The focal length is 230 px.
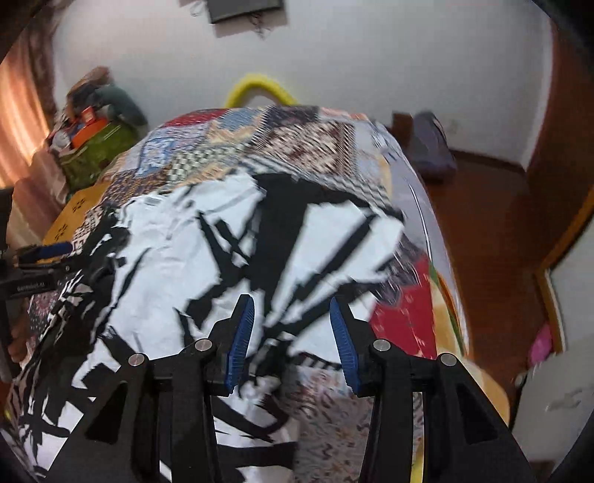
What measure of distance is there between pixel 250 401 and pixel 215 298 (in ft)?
0.31

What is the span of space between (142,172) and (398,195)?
0.66 metres

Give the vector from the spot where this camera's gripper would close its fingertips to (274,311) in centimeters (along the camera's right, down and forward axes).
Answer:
(-1.3, 1.7, 5.6)

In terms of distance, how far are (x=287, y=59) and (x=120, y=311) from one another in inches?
53.74

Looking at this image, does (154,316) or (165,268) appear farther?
(165,268)

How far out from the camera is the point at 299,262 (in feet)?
0.67

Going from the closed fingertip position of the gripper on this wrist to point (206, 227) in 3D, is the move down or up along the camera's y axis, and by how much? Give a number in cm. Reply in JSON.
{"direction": "up", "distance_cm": 5.7}

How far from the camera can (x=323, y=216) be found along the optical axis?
232 mm

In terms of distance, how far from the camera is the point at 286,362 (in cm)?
17.1

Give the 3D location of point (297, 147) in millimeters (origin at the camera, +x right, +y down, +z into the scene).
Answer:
(18, -212, 462)

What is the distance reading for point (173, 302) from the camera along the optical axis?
19.6cm

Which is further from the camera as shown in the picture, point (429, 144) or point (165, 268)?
point (429, 144)

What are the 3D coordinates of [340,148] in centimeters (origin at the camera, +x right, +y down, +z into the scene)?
(10.7, -20.5, 44.1)

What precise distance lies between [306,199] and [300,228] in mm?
41

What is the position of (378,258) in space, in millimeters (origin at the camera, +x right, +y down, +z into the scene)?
(81, 11, 198)

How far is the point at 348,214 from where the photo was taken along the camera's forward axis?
8.94 inches

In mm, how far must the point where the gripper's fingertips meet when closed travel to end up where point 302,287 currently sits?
64

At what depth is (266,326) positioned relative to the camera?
18.0 centimetres

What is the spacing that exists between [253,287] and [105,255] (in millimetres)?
247

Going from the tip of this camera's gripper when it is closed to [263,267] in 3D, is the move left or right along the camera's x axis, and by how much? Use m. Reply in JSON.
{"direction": "left", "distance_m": 0.024}

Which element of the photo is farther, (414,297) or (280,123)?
(280,123)

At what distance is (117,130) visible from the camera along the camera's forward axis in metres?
1.13

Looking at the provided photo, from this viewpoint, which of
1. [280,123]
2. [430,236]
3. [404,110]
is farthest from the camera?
[404,110]

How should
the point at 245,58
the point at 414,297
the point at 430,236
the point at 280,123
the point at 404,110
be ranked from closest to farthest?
1. the point at 414,297
2. the point at 430,236
3. the point at 280,123
4. the point at 245,58
5. the point at 404,110

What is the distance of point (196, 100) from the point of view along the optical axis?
117.8cm

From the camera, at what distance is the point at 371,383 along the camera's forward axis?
0.06 meters

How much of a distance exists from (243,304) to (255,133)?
0.53 meters
